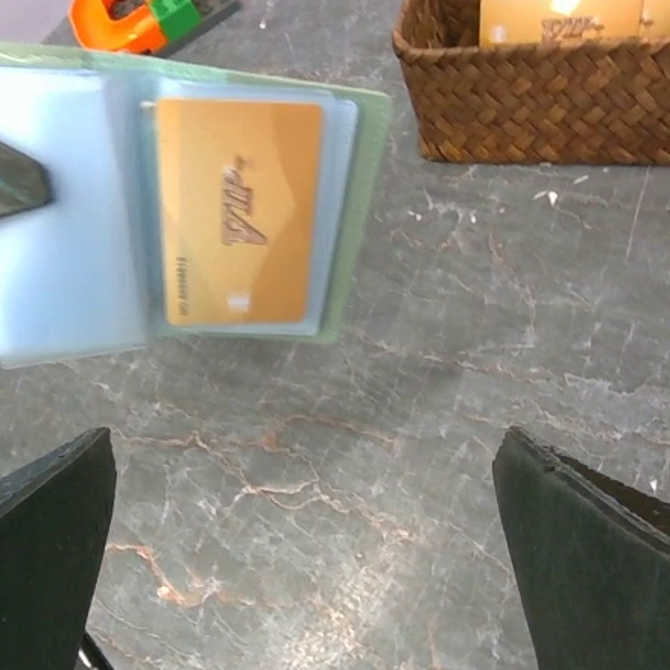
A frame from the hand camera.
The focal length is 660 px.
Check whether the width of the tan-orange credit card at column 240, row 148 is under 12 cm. yep
